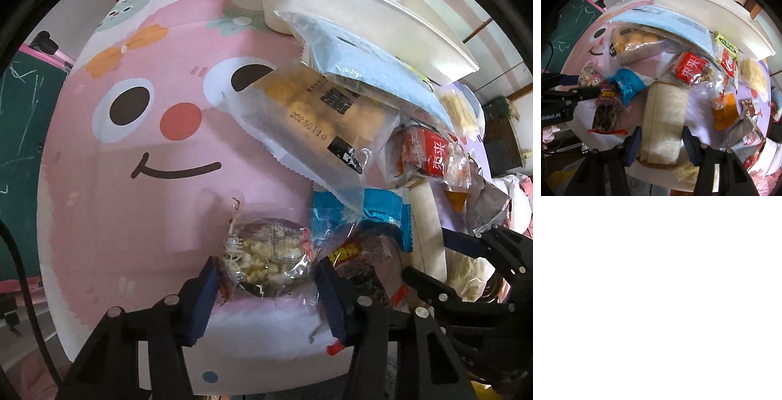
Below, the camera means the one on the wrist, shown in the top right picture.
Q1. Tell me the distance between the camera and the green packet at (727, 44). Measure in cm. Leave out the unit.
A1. 12.4

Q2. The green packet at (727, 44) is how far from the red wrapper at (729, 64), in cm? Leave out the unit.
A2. 6.8

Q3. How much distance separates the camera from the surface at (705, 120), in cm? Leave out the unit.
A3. 12.2

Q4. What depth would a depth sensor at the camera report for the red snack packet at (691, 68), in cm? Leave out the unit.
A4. 9.7

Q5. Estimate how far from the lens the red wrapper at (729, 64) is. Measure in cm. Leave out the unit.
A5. 10.1

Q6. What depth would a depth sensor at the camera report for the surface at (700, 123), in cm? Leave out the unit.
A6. 12.1

